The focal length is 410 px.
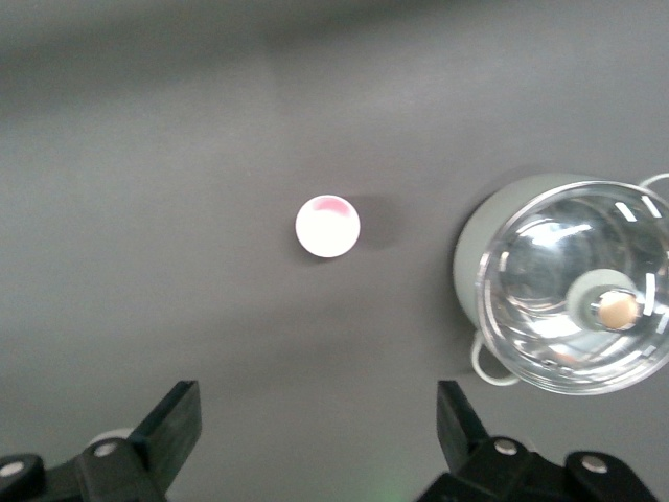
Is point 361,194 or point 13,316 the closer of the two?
point 361,194

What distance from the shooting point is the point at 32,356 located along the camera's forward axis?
0.633 meters

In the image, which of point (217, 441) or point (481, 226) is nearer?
point (481, 226)

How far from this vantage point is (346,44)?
20.50 inches

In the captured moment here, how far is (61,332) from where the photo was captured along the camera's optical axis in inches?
24.52

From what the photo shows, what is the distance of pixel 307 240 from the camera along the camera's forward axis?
54.0cm

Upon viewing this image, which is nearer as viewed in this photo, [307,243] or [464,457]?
[464,457]

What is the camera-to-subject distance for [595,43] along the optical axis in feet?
1.653

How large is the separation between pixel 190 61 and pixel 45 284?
0.399 m

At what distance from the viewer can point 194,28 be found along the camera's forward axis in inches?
20.74

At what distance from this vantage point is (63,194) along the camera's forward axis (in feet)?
1.903

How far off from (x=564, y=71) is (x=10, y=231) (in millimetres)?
806

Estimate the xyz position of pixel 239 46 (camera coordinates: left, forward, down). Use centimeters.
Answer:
(12.8, 52.8, -27.1)

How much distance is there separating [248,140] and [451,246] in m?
0.316

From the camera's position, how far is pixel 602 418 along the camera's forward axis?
0.605 meters

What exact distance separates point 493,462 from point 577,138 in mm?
551

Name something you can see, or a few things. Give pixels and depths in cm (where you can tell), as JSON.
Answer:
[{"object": "grey pot", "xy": [471, 263], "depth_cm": 48.6}, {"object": "glass lid", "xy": [575, 304]}, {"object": "pink cup", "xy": [327, 226], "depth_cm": 54.6}]

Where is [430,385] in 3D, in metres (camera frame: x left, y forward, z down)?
(-0.140, 0.609, 0.200)
